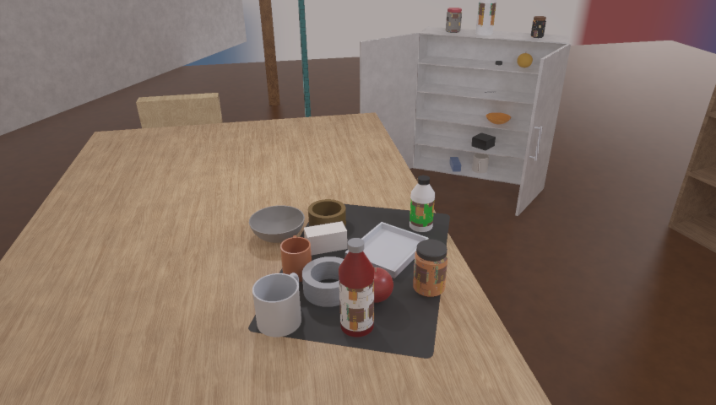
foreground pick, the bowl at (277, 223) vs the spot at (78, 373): the spot at (78, 373)
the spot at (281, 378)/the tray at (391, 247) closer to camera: the spot at (281, 378)
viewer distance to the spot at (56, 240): 1.30 metres
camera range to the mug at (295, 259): 1.11 metres
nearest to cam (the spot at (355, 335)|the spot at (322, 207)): the spot at (355, 335)
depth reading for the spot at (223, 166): 1.67 metres
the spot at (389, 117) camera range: 2.85 metres
